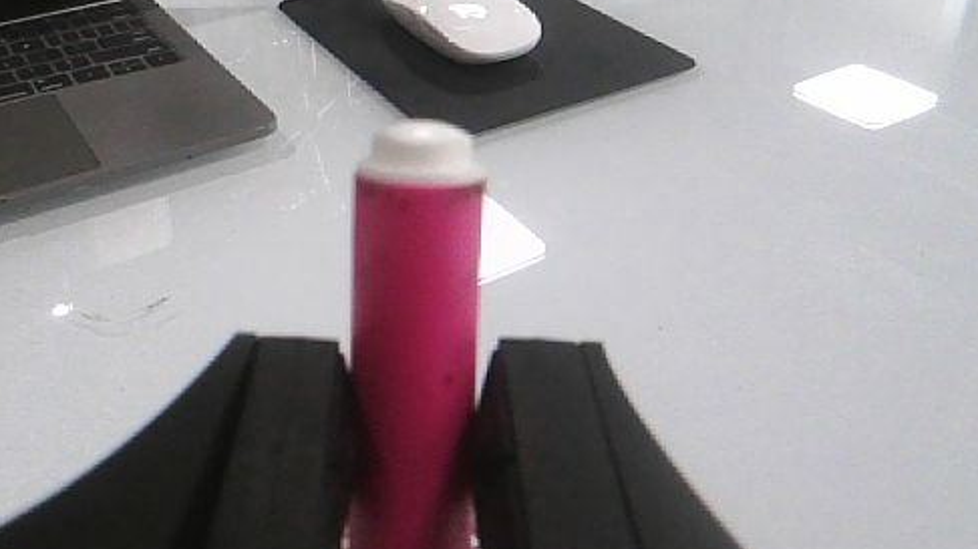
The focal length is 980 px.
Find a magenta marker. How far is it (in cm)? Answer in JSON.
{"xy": [419, 196], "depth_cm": 10.3}
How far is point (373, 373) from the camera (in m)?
0.11
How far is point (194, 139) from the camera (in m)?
0.46
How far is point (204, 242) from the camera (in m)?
0.40
